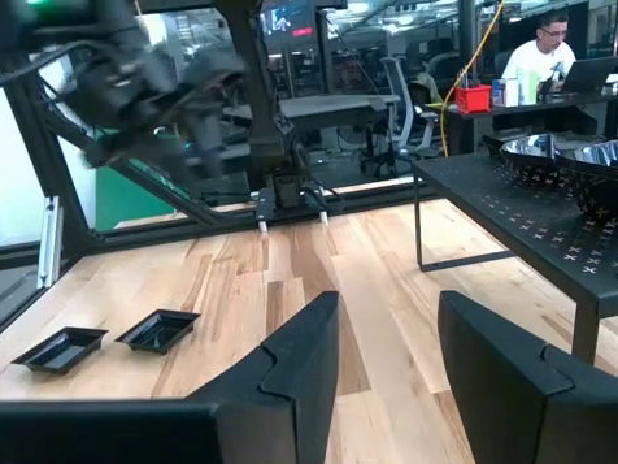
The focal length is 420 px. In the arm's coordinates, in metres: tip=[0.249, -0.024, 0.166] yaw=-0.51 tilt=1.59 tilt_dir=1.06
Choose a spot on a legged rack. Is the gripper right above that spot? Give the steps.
Legged rack: pixel (555, 222)
Where the gripper would land: below the image
Gap right in the image ≈ 0.112 m
Gap up in the image ≈ 0.163 m
Image right, in the arm's axes = (cos(yaw), sin(yaw)) = (cos(-0.51), sin(-0.51)) = (0.873, -0.488)
Image up, in the arm's axes = (-sin(yaw), cos(yaw)) = (0.488, 0.873)
Move = gap right · image right + gap up · image up = 0.112 · (0.873, -0.488) + 0.163 · (0.488, 0.873) = (0.177, 0.088) m
New position = tip + move = (0.249, -0.024) + (0.177, 0.088) = (0.426, 0.064) m
Distance to move = √(0.177² + 0.088²) = 0.198 m
Lined up (within 0.02 m)? 0.198 ≥ 0.02, so no
